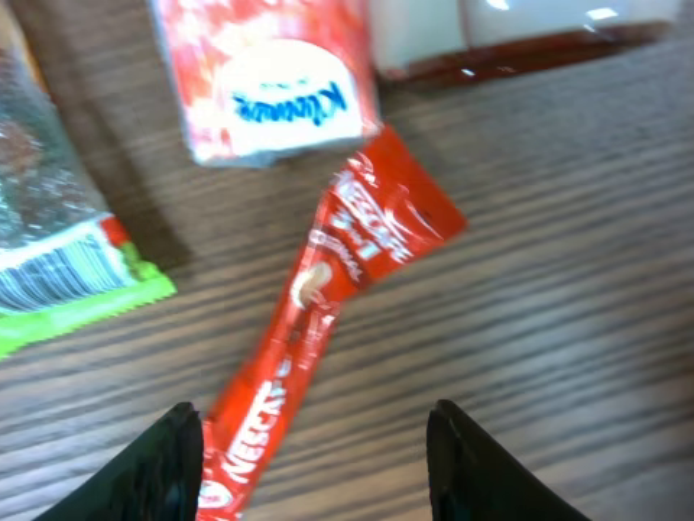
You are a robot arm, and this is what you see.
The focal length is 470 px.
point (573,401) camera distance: 19.0 cm.
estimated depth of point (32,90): 11.6 cm.
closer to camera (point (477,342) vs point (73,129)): Point (73,129).
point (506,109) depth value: 15.6 cm.
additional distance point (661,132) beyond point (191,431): 8.1 cm.
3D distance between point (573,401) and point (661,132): 10.4 cm.
